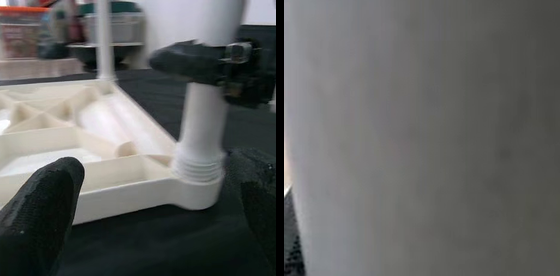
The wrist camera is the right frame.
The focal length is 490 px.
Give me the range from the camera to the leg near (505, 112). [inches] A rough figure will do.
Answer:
2 inches
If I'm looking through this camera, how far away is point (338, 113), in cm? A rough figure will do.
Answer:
5 centimetres
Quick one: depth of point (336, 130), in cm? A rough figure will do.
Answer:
5 centimetres
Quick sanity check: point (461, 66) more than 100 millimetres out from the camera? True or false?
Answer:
false
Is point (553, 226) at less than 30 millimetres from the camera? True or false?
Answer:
false
